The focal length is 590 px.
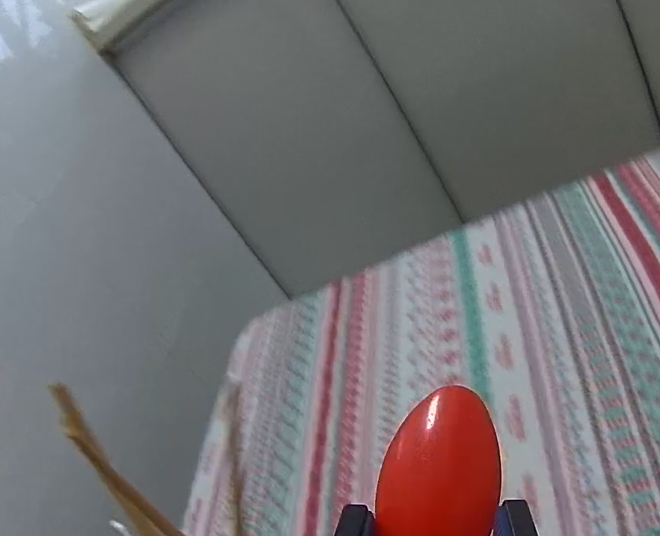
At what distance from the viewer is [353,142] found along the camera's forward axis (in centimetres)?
97.4

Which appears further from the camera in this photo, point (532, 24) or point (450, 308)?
point (532, 24)

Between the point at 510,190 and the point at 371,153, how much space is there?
0.25 metres

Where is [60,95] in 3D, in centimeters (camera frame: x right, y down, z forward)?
(-41.9, -27.4, 80.8)

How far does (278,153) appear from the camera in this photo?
1.00 metres

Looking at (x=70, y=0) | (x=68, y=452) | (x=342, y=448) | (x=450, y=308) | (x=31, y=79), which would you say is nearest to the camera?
(x=342, y=448)

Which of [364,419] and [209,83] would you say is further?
[209,83]

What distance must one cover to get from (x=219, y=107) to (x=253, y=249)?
280mm

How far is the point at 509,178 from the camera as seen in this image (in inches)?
38.35

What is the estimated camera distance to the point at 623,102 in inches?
34.21

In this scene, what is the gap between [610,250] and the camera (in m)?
0.46

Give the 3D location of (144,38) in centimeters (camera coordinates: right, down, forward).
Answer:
(-32.2, -39.1, 90.6)

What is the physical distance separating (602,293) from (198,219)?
2.408ft

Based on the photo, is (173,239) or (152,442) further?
(173,239)

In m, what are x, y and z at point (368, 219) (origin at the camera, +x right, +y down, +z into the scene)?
(0.067, -0.088, 1.049)

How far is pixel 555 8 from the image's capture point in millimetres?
808

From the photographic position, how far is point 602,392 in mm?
357

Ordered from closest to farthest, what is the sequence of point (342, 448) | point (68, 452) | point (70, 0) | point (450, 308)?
point (342, 448) → point (450, 308) → point (68, 452) → point (70, 0)

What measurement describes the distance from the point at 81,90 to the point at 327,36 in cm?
39.6

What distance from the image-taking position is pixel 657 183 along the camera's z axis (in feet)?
1.61

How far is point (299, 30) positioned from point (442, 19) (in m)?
0.22

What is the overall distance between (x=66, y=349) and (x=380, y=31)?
0.64 meters

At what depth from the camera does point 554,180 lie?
37.90 inches
